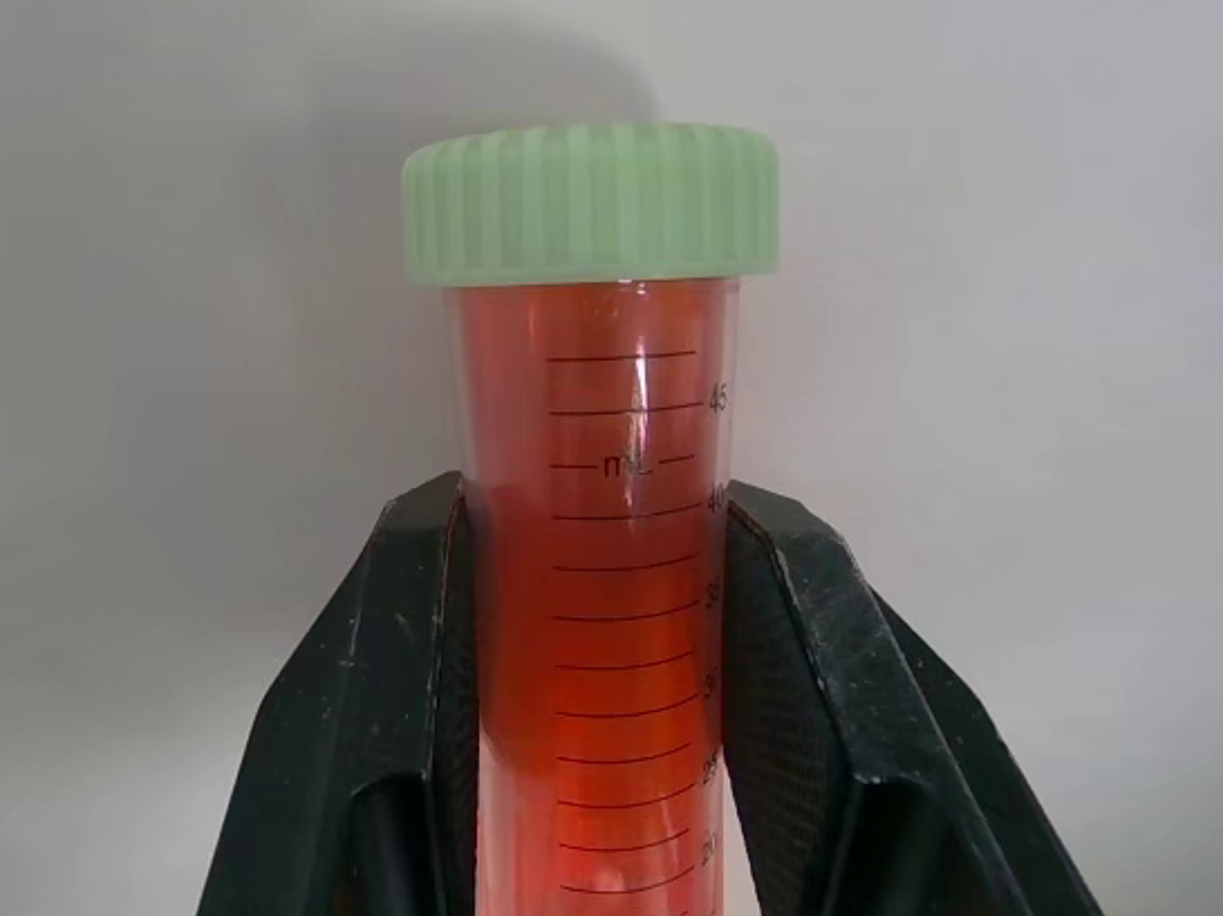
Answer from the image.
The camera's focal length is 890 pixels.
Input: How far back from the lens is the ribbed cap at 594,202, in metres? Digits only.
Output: 0.07
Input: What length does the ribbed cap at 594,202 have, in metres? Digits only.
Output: 0.03
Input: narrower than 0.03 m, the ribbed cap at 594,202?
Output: Yes
